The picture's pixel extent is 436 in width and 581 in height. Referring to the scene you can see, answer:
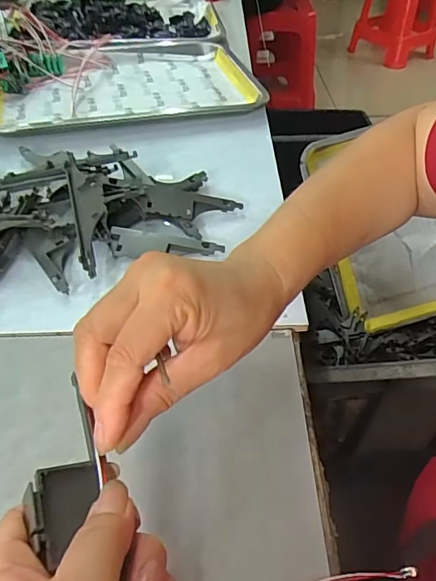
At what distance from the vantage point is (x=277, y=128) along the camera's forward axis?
175.8 cm

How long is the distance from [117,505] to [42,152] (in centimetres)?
44.2

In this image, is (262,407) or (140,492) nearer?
(140,492)

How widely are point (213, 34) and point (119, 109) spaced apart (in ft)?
0.948

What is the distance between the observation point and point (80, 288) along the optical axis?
400 millimetres

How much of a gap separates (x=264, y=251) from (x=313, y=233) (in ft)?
0.114

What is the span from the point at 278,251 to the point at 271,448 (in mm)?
127

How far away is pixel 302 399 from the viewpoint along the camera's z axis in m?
0.328

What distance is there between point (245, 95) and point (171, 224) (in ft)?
0.967

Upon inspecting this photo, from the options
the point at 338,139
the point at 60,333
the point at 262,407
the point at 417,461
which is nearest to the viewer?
the point at 262,407

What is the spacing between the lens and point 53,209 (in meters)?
0.440

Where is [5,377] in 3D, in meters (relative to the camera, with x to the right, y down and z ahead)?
(-0.147, 0.061, 0.344)

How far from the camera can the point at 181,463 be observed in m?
0.295

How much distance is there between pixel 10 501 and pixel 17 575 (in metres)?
0.122

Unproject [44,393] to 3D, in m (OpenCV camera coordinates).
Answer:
(-0.116, 0.070, 0.331)

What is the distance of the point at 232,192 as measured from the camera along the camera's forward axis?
0.493 m

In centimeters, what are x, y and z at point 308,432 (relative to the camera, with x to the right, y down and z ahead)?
(6.1, 9.5, 31.5)

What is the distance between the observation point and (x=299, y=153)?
2.714 feet

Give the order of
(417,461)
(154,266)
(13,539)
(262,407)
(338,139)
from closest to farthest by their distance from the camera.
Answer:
(13,539), (154,266), (262,407), (417,461), (338,139)

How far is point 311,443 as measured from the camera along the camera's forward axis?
0.310 m

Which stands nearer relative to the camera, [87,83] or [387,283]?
[87,83]

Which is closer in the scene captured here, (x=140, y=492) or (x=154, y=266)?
(x=154, y=266)

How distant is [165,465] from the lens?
29.2 centimetres
